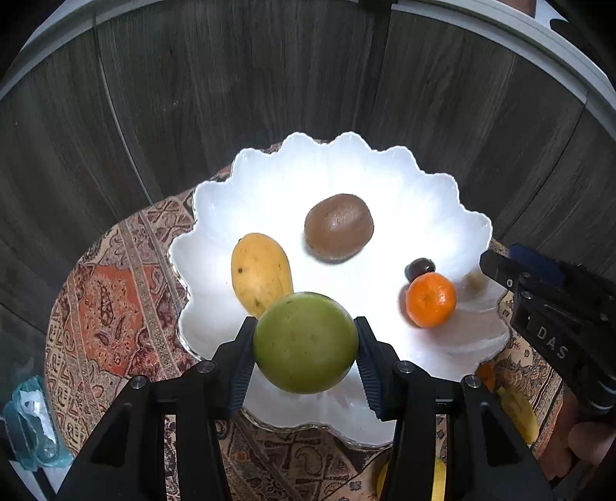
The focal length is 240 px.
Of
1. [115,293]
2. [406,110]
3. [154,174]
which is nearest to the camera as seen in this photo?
[115,293]

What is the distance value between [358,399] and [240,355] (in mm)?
100

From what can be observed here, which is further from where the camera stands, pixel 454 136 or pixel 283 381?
pixel 454 136

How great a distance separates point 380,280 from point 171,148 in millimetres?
321

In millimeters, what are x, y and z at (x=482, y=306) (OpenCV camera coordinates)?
(156, 40, 162)

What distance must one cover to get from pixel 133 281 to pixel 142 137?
191 millimetres

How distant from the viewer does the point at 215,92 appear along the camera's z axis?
247 mm

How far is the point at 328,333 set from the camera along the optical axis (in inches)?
3.40

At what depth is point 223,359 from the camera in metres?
0.08

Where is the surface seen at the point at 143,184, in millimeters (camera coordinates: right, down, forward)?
(-239, -115, 277)

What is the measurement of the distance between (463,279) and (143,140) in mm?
415

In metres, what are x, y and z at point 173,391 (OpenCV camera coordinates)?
(-0.045, 0.044, 0.063)

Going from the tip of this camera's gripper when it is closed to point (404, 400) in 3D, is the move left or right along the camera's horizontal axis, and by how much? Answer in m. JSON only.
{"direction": "right", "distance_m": 0.030}

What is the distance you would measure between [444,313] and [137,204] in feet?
1.36

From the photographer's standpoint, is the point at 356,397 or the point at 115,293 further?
the point at 115,293

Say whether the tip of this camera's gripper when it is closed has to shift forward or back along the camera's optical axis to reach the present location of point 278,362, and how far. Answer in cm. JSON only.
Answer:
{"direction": "back", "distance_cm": 4.9}

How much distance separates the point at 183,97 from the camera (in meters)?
0.23

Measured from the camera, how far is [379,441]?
93 mm

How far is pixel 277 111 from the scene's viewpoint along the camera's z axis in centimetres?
33.6

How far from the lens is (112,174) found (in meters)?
0.23

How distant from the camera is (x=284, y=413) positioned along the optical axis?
0.11 m

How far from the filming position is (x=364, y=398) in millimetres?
139

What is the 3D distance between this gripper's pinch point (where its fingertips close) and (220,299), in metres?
0.07

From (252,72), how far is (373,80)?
247 mm

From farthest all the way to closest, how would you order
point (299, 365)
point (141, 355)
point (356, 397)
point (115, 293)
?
1. point (115, 293)
2. point (141, 355)
3. point (356, 397)
4. point (299, 365)

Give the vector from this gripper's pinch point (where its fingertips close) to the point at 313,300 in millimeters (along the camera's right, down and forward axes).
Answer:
(4, -19, -34)

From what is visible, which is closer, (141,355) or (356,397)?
(356,397)
